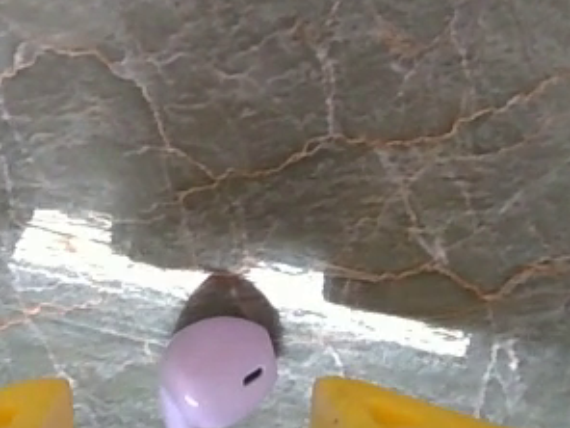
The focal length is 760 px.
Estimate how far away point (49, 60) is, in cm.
10.7
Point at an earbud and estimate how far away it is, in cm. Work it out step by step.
Pixel: (216, 373)
Edges: (162, 373), (240, 419)
Size in the image = √((240 − 162)² + (419 − 373)²) = 91 px
Physical size ≈ 1.3 cm
Depth = focal length × physical size / size in the image = 760 × 1.3 / 91 = 10.9 cm
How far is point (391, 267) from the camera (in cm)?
10.5
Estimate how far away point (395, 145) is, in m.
0.099
